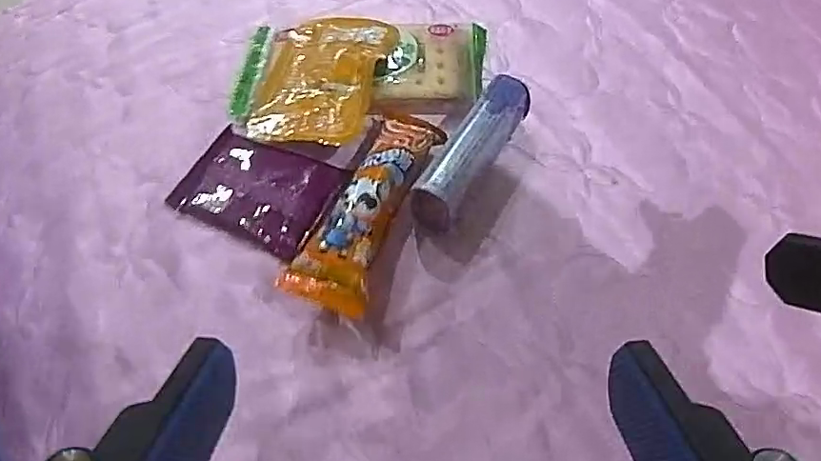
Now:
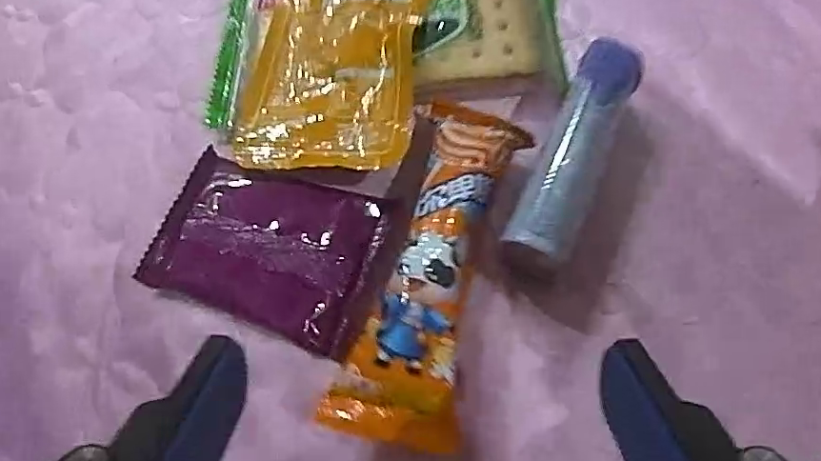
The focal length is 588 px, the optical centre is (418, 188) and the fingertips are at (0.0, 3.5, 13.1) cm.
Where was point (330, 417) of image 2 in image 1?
[283, 282]
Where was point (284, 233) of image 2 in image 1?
[272, 183]
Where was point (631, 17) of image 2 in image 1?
[540, 68]
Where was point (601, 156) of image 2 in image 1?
[488, 147]
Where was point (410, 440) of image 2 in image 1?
[333, 304]
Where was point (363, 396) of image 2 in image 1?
[307, 272]
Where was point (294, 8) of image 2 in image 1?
[300, 41]
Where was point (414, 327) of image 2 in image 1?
[346, 230]
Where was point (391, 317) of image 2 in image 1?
[332, 224]
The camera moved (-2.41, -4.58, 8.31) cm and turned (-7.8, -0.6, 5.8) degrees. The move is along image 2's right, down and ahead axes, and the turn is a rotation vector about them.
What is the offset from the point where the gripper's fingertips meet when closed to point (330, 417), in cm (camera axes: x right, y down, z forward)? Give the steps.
In image 1: (283, 282)
Lens distortion: small
With the camera's turn undone = (283, 282) rotated by (7.8, 0.6, -5.8) degrees = (297, 214)
Disparity in y = 214 - 417 = -203 px
Pixels from centre = 214 - 188 = 26 px
Depth = (focal length × move down - pixels from centre × move ahead) / disparity = (588 × (-4.58) - 26 × 8.31) / (-203) = (-2693.04 - 216.06) / (-203) = -2909.1 / (-203) = 14.3 cm
Right of the camera ≈ -2.3 cm
Down from the camera ≈ 5.9 cm
From the fingertips = (right, down, depth) - fingertips = (-2.3, 5.9, 14.3) - (0.0, 3.5, 13.1) = (-2.3, 2.4, 1.2) cm
Is that point where the fingertips would close? no
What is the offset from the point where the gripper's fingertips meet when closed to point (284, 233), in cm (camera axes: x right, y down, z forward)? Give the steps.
In image 1: (272, 183)
Lens distortion: small
With the camera's turn undone = (272, 183) rotated by (7.8, 0.6, -5.8) degrees = (273, 117)
Disparity in y = 117 - 233 = -116 px
Pixels from centre = 117 - 188 = -71 px
Depth = (focal length × move down - pixels from centre × move ahead) / disparity = (588 × (-4.58) - (-71) × 8.31) / (-116) = (-2693.04 - (-590.01)) / (-116) = -2103.03 / (-116) = 18.1 cm
Right of the camera = (x - centre x) × depth / focal length = (284 - 418) × 18.1 / 588 = -4.1 cm
Down from the camera = (y - centre y) × depth / focal length = (233 - 188) × 18.1 / 588 = 1.4 cm
From the fingertips = (right, down, depth) - fingertips = (-4.1, 1.4, 18.1) - (0.0, 3.5, 13.1) = (-4.1, -2.1, 5.0) cm
Is that point where the fingertips would close? no
